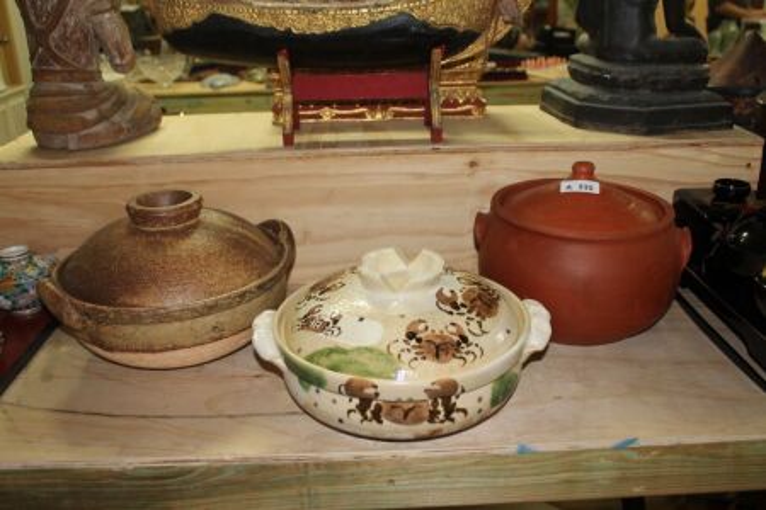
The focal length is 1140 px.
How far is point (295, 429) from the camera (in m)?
1.213
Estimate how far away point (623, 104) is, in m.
1.527
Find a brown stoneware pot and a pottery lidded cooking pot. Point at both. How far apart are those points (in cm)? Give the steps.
Brown stoneware pot: pixel (171, 283), depth ≈ 123.1 cm
Pottery lidded cooking pot: pixel (400, 347), depth ≈ 113.1 cm
Difference in the image plane ≈ 25.5 cm
Depth difference = 123.1 - 113.1 = 10.0 cm
Total distance = √(difference in the image plane² + depth difference²) = √(25.5² + 10.0²) = 27.4 cm
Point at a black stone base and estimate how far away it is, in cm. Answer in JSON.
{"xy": [635, 109], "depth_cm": 151.5}
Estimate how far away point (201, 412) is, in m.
1.245
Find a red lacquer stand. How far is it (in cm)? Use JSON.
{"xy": [360, 90], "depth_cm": 151.8}
